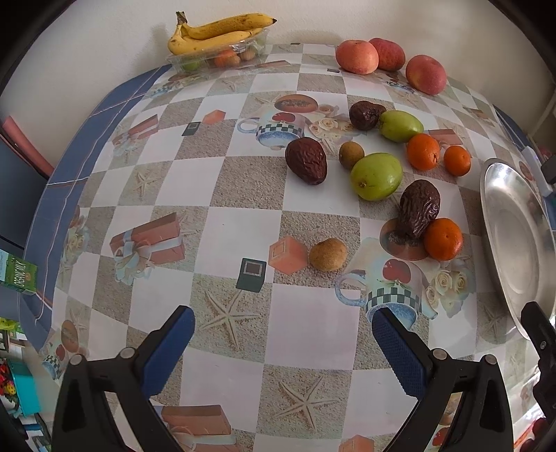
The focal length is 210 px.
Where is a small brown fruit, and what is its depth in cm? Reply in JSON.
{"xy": [329, 255], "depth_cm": 14.3}
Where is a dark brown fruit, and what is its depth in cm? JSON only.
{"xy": [305, 157], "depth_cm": 16.6}
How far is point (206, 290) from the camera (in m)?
0.162
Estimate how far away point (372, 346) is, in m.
0.139
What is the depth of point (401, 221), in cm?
15.5
